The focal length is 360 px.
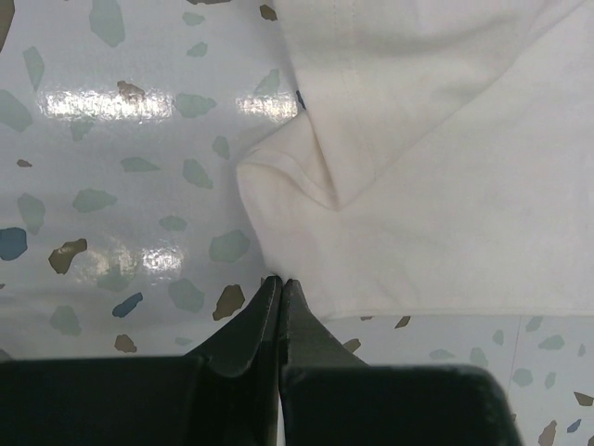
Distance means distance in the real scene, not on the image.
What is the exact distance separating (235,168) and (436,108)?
0.10 metres

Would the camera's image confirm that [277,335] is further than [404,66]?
No

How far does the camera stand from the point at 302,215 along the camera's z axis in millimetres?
167

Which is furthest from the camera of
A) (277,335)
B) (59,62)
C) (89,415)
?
(59,62)

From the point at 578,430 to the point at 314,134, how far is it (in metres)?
0.26

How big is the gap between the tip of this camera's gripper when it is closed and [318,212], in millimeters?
41

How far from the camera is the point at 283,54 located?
153mm

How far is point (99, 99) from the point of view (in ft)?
0.48

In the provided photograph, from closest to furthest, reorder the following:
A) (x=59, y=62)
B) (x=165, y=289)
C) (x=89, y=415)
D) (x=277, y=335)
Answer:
(x=89, y=415), (x=277, y=335), (x=59, y=62), (x=165, y=289)

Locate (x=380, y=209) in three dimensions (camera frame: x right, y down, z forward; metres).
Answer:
(0.037, -0.008, 0.176)

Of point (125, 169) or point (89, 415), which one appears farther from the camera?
point (125, 169)

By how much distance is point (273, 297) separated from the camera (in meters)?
0.12

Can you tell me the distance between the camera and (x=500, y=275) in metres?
0.20

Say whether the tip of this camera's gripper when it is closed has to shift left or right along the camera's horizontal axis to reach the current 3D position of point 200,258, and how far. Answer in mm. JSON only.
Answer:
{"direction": "left", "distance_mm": 39}

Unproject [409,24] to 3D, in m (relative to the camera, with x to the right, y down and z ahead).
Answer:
(0.041, -0.077, 0.138)

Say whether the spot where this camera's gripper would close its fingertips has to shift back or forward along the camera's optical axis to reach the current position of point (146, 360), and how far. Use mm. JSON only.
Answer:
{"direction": "back", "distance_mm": 115}

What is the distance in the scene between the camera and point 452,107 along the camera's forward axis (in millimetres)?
166

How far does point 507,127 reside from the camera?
6.98 inches

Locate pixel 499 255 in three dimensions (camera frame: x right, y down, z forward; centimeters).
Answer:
(10.6, 1.6, 19.3)

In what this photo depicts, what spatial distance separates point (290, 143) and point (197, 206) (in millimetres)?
50

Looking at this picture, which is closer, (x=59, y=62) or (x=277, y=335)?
(x=277, y=335)

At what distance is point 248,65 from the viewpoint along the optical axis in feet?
0.50

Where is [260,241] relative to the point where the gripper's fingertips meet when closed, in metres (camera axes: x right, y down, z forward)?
(-0.011, -0.018, 0.013)

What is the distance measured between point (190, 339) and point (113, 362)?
153mm

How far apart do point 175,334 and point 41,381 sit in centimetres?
15.2

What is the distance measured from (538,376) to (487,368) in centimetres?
3.7

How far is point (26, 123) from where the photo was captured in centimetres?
14.3
